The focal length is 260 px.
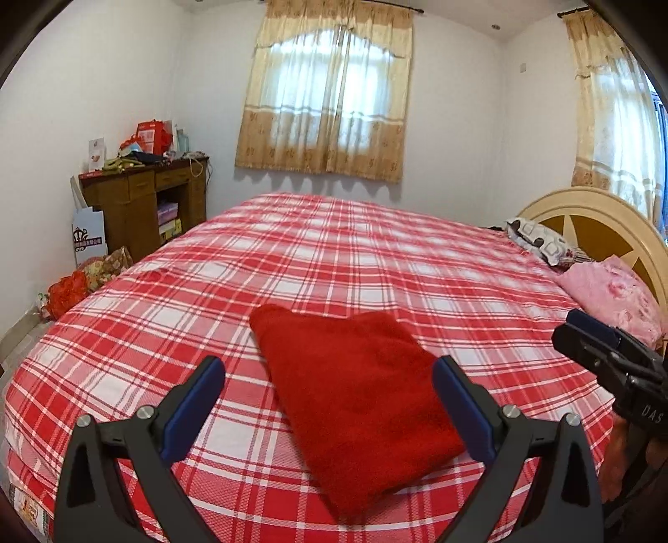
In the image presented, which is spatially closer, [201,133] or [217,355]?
[217,355]

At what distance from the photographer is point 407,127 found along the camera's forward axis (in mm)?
1883

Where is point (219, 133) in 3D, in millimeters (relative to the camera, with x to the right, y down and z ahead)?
(-1025, -1468, 1975)

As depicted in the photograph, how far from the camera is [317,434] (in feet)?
0.649

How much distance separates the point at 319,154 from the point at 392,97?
866 mm

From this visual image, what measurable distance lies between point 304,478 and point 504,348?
39.8 centimetres

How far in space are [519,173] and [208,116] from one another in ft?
9.400

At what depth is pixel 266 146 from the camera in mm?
2002

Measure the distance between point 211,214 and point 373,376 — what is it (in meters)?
2.578

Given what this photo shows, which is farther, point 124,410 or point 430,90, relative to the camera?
point 430,90

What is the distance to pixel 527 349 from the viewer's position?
368 mm

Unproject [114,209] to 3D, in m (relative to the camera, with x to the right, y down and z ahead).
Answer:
(-1.415, -0.512, 1.208)

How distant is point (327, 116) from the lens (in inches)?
72.72

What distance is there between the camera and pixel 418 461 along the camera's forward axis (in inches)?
6.64

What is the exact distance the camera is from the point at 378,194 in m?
2.202

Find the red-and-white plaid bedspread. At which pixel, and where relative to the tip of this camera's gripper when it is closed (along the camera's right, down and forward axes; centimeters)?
[376,259], offset (12.8, -10.3, 51.2)

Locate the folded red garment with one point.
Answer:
(355, 401)

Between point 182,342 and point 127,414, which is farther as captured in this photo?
point 182,342

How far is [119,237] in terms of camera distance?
1292 millimetres

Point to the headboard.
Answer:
[593,217]
